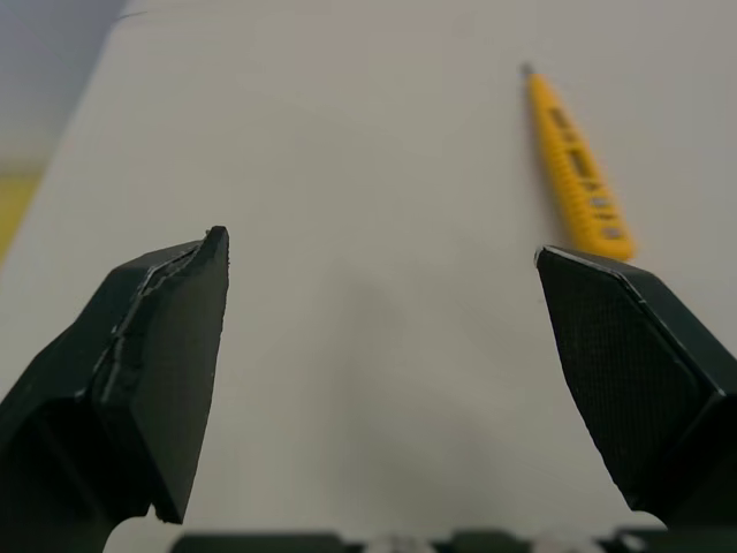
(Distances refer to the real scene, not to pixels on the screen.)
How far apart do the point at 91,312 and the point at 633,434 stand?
79 millimetres

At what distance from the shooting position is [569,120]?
0.702ft

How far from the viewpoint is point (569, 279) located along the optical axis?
0.281 ft

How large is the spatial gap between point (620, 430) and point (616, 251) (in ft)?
0.34

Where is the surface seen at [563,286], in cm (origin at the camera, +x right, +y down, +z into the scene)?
(3.8, 0.2, 8.9)

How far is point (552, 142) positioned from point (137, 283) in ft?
0.62

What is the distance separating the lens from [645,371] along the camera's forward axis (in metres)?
0.06

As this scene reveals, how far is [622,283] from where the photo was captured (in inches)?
2.71

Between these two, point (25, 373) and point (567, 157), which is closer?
point (25, 373)

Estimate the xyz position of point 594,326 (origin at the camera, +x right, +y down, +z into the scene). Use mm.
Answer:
(38, 9, 76)

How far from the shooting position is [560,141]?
0.20 metres

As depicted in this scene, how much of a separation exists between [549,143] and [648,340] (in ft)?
0.53

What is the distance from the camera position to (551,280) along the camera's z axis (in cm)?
9.4

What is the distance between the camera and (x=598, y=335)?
2.95 inches

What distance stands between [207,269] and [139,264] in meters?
0.01

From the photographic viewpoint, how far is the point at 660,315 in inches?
2.48

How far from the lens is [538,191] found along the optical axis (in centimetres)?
19.3

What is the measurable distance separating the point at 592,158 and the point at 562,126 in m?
0.02

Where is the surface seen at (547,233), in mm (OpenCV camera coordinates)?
(69, -17, 175)
